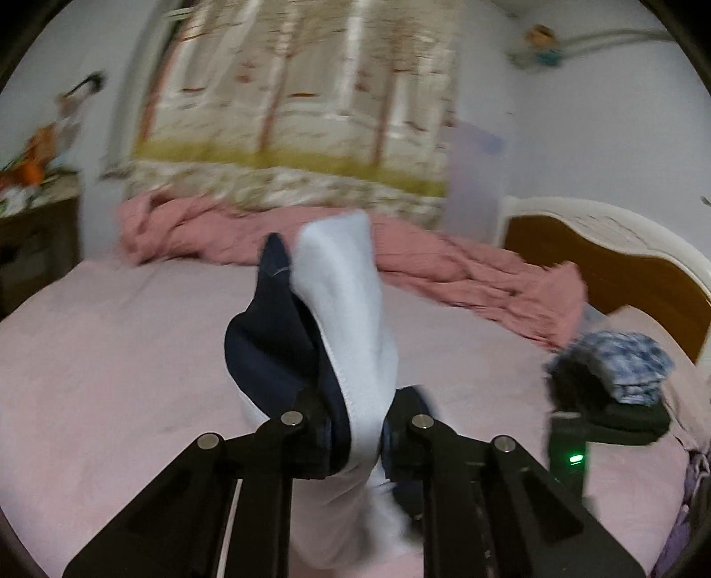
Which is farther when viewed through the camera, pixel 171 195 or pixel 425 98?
pixel 425 98

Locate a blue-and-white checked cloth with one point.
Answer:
[622, 360]

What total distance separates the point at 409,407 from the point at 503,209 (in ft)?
5.540

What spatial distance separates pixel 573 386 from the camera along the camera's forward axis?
0.367 metres

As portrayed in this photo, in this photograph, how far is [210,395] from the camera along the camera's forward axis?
31.7 cm

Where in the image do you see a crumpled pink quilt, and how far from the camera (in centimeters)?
(467,276), 85.1 centimeters

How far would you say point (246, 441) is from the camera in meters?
0.066

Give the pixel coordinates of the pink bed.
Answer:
(111, 347)

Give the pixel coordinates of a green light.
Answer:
(576, 459)

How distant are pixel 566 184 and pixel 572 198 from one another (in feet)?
0.380

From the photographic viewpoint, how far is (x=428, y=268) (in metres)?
0.885

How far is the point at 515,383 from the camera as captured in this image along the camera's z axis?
46.6 cm

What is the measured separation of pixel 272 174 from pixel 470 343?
0.967 m

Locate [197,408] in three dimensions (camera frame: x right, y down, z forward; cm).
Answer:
(-20.1, 14.4, 28.8)

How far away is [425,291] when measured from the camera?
853 mm

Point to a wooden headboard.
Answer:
(599, 258)

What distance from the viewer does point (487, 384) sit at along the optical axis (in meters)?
0.458

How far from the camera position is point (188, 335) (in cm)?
43.6

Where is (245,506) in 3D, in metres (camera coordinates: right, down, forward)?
(-0.023, 0.044, 0.041)

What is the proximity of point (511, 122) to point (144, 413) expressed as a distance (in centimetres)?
204.1

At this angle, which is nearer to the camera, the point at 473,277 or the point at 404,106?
the point at 473,277

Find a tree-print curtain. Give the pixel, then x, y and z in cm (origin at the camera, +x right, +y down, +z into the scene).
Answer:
[289, 111], at (-27.0, -78.6, 94.3)

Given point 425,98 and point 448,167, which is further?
point 448,167
